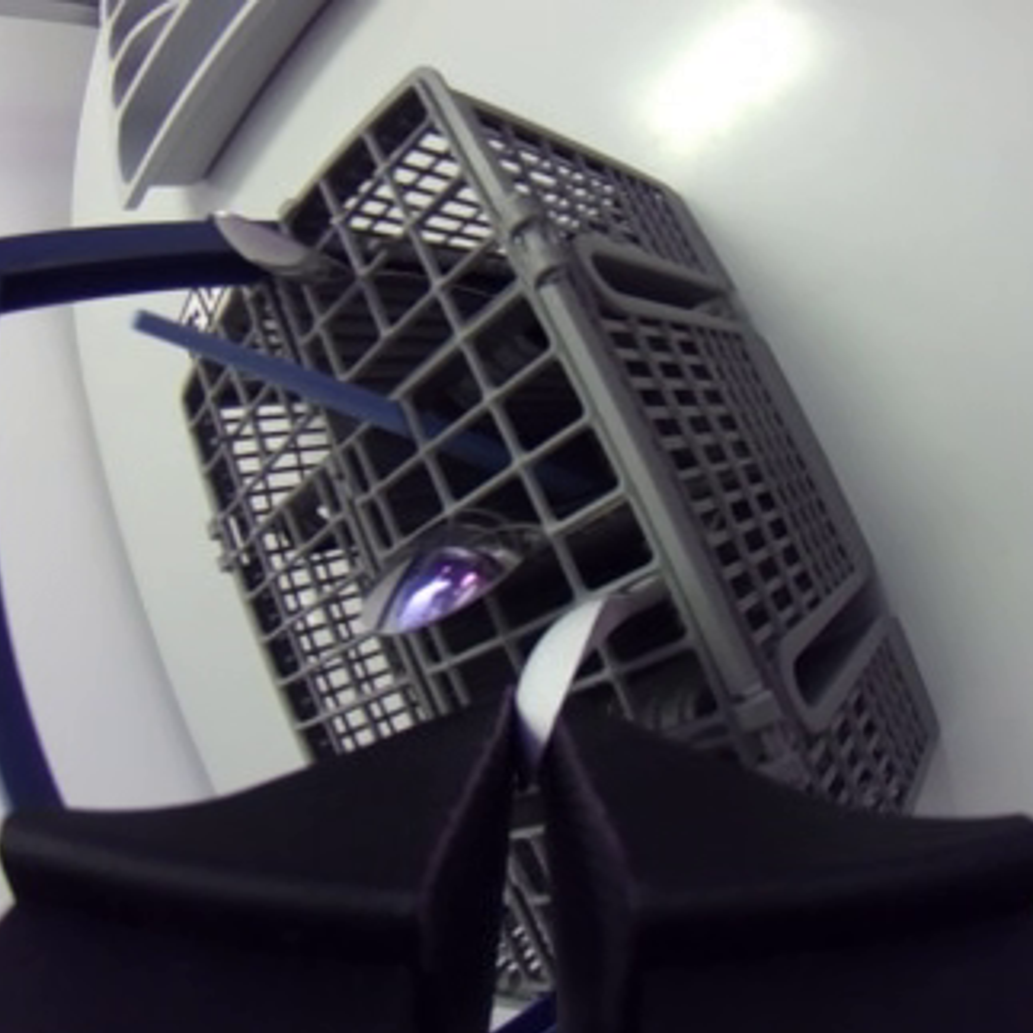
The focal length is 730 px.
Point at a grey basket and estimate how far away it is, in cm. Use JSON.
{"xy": [644, 417], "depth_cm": 12.2}
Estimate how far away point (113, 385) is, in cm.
57.9
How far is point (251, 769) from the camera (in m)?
0.504
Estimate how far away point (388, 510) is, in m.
0.157
